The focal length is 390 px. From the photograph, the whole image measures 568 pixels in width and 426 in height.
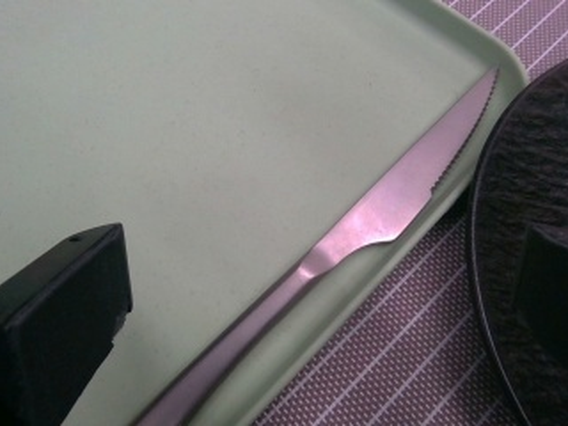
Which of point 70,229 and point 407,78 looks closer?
point 70,229

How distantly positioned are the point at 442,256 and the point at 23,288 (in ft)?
0.459

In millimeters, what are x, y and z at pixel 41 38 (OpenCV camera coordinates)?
(-123, -89, 194)

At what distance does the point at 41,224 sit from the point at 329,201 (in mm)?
120

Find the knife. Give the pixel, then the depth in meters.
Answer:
(325, 258), 0.148 meters

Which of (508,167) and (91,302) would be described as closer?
(91,302)

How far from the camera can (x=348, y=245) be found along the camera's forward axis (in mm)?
150

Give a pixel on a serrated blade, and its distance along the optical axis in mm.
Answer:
(405, 199), 156 mm

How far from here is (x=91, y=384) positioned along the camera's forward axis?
138mm

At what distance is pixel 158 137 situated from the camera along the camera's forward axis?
0.173 metres

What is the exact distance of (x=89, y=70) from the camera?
0.611 feet

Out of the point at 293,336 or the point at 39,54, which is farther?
the point at 39,54

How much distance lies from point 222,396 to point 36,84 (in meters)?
0.167

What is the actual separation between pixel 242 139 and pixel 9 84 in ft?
0.387

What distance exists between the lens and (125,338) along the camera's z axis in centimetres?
14.3

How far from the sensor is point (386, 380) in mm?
139

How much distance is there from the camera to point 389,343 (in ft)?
0.469

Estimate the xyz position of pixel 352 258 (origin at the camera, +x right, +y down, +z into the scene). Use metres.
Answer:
(0.027, 0.018, 0.151)

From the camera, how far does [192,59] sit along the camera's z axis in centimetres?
18.7
